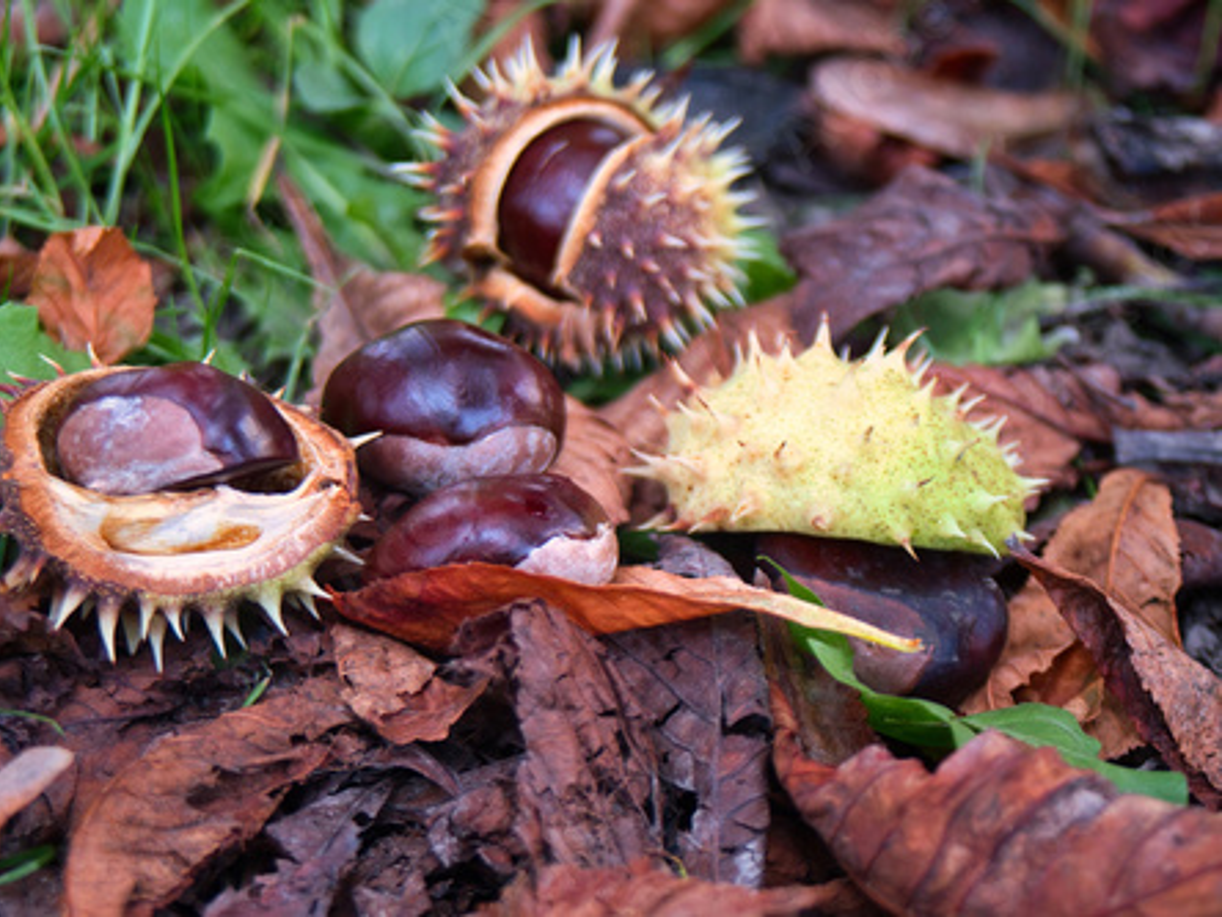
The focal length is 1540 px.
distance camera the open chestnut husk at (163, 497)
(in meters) roughly 0.207 m
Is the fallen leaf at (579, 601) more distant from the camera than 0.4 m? no
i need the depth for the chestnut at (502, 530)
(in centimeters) roughly 20.9 cm
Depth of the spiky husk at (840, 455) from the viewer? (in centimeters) roughly 21.9 cm
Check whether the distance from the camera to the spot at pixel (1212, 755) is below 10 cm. no
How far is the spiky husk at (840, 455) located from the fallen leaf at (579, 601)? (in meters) roughly 0.044 m
